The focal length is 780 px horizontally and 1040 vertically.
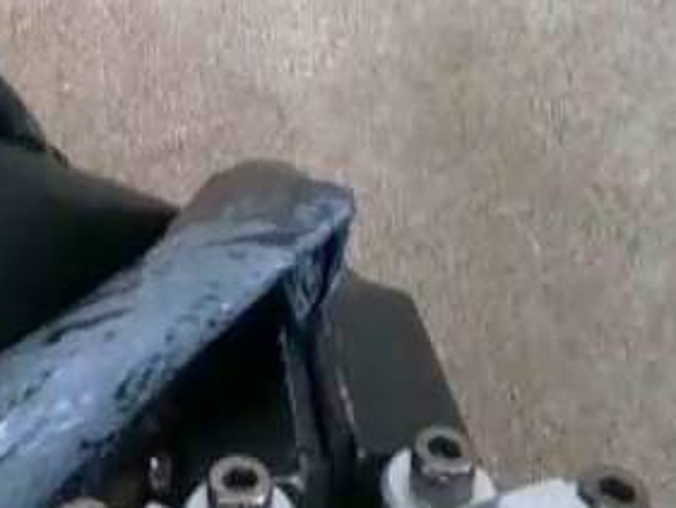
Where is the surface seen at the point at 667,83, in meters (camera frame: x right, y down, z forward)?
(0.141, -0.056, 0.375)

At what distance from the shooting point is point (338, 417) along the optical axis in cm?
10.0

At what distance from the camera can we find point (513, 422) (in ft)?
1.077

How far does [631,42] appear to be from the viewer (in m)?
0.381

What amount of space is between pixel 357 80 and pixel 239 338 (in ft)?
0.885

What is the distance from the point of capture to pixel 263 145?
14.20 inches

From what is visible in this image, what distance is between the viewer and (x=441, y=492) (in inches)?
3.62

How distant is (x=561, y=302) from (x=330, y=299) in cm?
24.3

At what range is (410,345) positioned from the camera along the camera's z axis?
0.115 meters

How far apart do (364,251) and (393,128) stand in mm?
47

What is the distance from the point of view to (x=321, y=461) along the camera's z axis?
0.098 metres

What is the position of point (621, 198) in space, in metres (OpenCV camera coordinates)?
(0.117, -0.018, 0.359)

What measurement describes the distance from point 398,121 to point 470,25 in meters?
0.051

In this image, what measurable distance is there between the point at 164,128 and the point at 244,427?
0.911ft

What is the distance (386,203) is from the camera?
35.5 cm

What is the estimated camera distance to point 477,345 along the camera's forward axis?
0.337m

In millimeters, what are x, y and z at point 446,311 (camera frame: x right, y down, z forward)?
(43, 18, 341)

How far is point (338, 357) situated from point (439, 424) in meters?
0.015
